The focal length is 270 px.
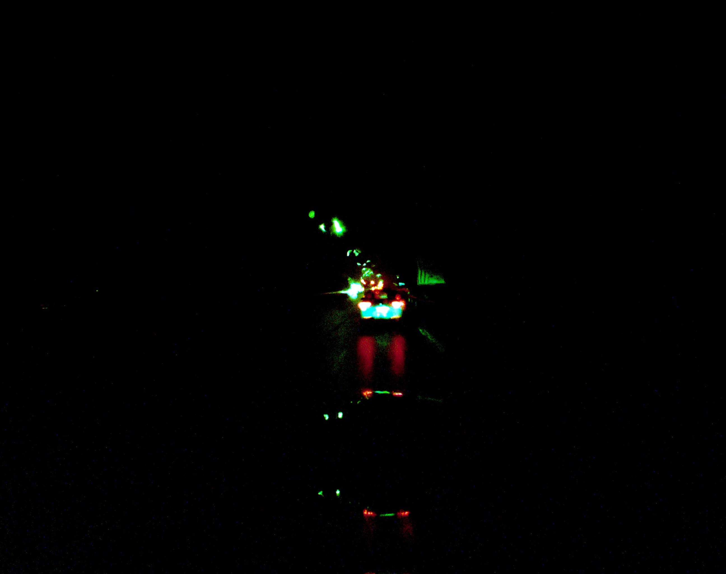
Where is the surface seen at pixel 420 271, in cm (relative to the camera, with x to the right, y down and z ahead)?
(411, -106, 2134)

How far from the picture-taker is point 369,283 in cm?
6193

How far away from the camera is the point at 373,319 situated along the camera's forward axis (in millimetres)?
9814

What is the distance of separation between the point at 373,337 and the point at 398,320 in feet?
3.63

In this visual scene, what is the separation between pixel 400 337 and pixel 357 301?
249 centimetres

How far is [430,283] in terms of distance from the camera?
21.3 meters

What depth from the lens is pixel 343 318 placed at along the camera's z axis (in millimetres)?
13635

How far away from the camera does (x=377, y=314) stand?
388 inches

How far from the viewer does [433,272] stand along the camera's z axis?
69.9ft

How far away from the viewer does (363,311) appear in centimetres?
996

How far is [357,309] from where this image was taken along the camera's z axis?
9990 millimetres

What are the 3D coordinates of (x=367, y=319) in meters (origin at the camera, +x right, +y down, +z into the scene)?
(-0.02, 1.21, 9.87)

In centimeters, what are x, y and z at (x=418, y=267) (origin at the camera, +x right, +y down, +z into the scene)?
(396, -141, 2136)

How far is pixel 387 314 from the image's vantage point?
986 centimetres
